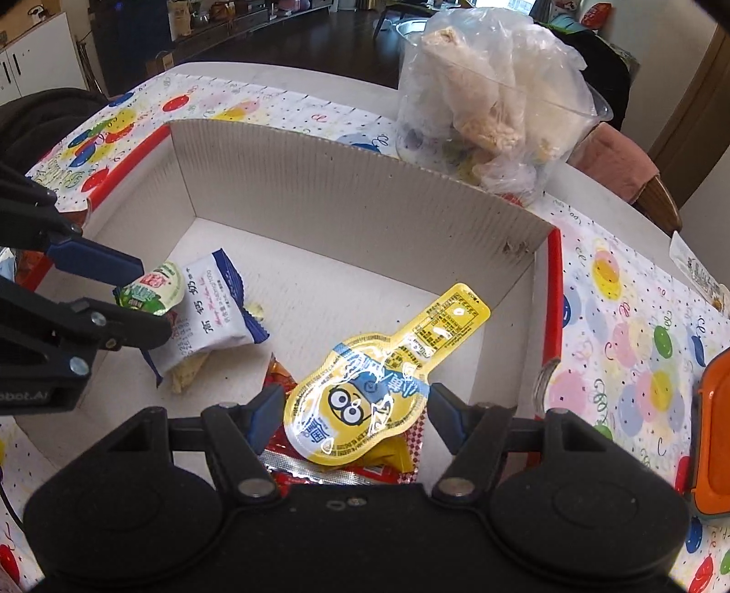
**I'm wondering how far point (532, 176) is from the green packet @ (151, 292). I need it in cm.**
32.5 cm.

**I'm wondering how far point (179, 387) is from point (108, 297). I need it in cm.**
8.8 cm.

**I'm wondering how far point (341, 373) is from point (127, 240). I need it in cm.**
18.4 cm.

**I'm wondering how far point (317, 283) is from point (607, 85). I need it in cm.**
173.0 cm.

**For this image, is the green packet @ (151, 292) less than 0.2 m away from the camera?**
Yes.

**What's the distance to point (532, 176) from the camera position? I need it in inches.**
11.0 in.

